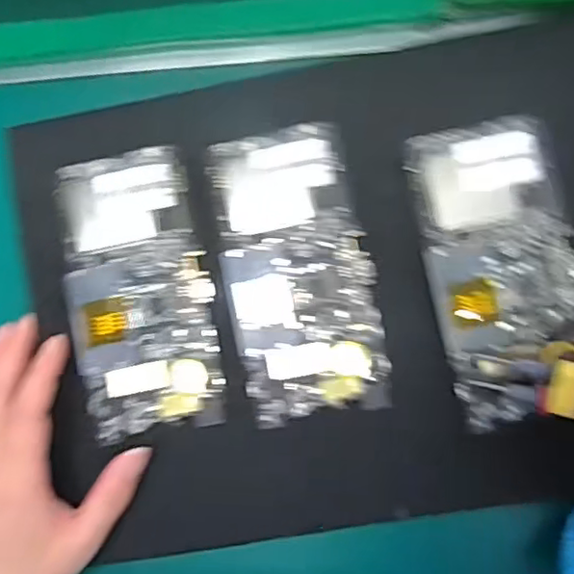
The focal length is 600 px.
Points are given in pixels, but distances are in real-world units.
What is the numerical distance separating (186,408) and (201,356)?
29 millimetres

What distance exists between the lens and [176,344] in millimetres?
330

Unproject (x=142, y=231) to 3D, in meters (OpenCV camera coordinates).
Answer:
(-0.081, -0.031, 0.335)

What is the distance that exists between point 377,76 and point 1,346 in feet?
0.85

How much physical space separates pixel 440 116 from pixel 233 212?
0.410ft

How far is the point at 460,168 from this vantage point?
1.057ft

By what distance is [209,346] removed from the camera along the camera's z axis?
1.080 feet

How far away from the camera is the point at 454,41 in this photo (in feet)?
1.08

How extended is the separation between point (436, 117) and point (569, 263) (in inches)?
4.08

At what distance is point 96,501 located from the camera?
31.6 centimetres

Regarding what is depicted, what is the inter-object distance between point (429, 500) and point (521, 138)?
0.647 ft

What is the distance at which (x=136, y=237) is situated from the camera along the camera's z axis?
1.100ft

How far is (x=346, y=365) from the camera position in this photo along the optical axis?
32.1 cm

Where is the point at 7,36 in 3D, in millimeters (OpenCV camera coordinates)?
(-168, -151, 355)

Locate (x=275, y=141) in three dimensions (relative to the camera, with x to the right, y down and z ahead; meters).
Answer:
(-0.006, -0.081, 0.333)

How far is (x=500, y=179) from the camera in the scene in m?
0.32

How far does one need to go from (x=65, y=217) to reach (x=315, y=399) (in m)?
0.17

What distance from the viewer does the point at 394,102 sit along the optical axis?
330 mm
